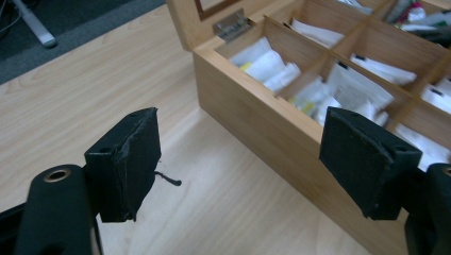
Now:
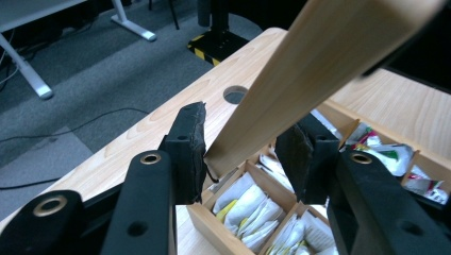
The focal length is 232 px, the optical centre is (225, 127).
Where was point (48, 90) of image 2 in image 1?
[51, 38]
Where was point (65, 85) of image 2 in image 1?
[69, 35]
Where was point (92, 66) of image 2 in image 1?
[97, 17]
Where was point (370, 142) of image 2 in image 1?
[413, 18]
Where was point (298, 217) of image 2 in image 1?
[323, 81]
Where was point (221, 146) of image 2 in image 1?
on the gripper
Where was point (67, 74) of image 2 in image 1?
[71, 25]
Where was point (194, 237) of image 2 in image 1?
[198, 115]
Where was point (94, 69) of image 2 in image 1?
[99, 21]
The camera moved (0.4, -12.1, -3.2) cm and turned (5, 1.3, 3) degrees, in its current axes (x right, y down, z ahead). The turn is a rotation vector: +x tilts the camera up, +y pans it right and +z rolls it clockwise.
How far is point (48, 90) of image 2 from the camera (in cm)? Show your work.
In image 1: (51, 38)
Lens distortion: small
With the camera's turn undone = (51, 38) rotated by (-5, -1.3, -3) degrees = (44, 68)
Parallax in y = 68 - 90 = -22 px
Pixels from centre = 68 - 127 = -59 px
Depth = (focal length × move down - pixels from centre × move ahead) / parallax = (232 × (-12.1) - (-59) × (-3.2)) / (-22) = (-2807.2 - 188.8) / (-22) = -2996 / (-22) = 136.2 cm
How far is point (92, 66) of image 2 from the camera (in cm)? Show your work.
In image 1: (97, 17)
Lens distortion: small
With the camera's turn undone = (97, 17) rotated by (-5, -1.3, -3) degrees = (90, 46)
Parallax in y = 46 - 66 = -20 px
Pixels from centre = 46 - 127 = -81 px
Depth = (focal length × move down - pixels from centre × move ahead) / parallax = (232 × (-12.1) - (-81) × (-3.2)) / (-20) = (-2807.2 - 259.2) / (-20) = -3066.4 / (-20) = 153.3 cm
